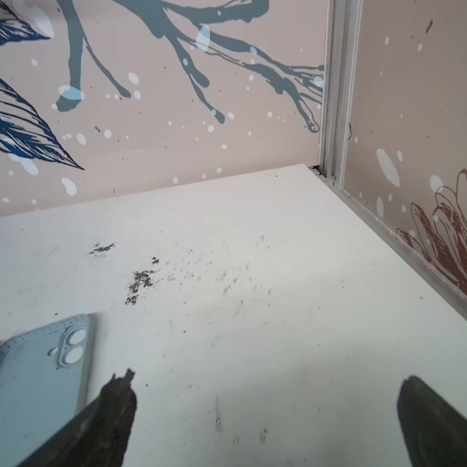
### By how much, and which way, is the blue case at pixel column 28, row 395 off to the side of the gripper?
From here, 7.0 inches to the left.

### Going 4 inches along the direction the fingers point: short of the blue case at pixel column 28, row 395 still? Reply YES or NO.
NO

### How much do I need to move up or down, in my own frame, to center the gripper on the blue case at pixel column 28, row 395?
Offset is 4.0 inches down.

